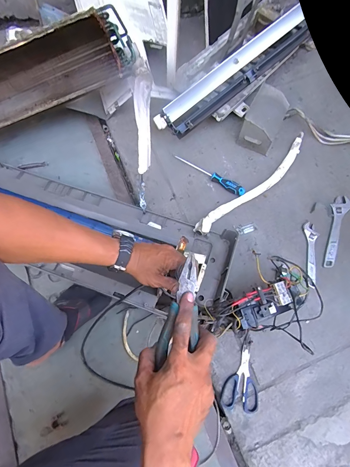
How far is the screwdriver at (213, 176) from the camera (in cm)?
81.7
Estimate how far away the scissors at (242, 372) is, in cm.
65.3
